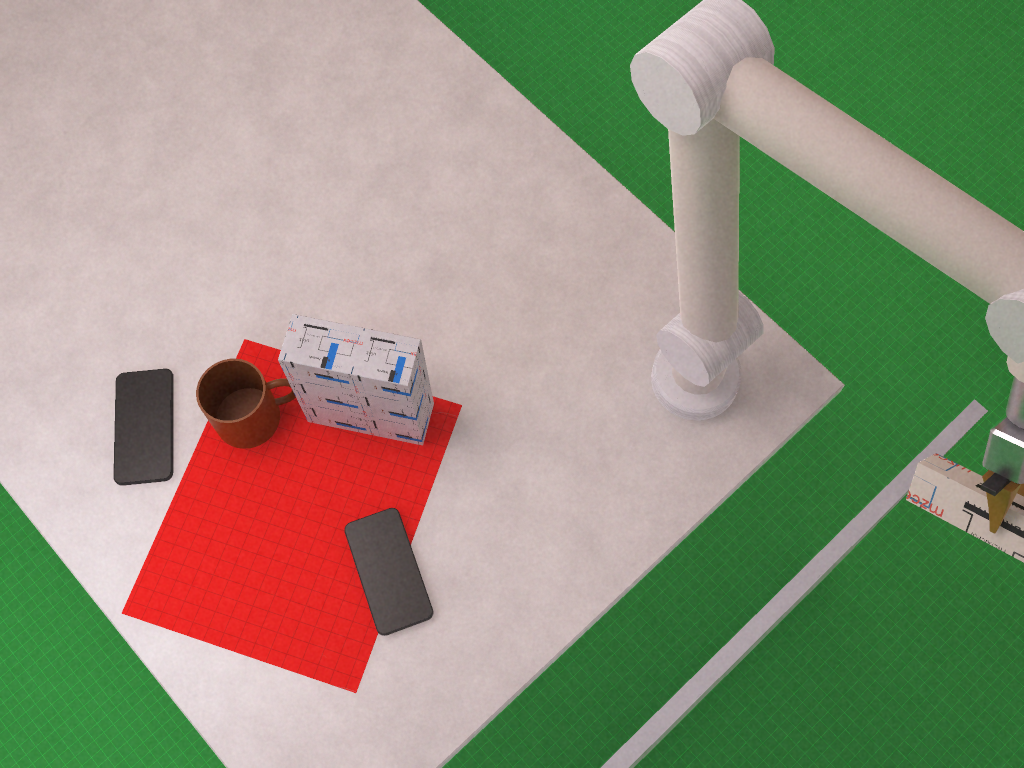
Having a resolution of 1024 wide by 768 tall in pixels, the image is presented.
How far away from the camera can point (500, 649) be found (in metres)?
1.506

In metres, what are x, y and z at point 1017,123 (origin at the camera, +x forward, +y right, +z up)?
(2.549, 1.056, 0.544)

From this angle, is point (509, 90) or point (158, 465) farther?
point (509, 90)

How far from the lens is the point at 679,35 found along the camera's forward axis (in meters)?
1.076

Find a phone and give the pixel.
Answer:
(144, 427)

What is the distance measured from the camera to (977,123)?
255.1cm

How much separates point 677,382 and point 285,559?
0.553 m

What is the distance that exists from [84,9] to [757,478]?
55.09 inches

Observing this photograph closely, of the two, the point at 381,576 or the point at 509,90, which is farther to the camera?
the point at 509,90

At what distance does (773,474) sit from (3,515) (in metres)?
1.429

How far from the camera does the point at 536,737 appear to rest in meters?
2.098

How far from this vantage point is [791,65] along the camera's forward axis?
8.570ft

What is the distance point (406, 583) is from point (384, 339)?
317 mm

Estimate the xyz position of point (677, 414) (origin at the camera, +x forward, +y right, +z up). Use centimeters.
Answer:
(160.8, 21.8, -4.0)

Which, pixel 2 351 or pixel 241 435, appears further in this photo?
pixel 2 351

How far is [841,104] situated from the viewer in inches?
101.30

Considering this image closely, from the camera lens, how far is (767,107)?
1.074m

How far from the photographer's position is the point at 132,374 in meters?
1.642
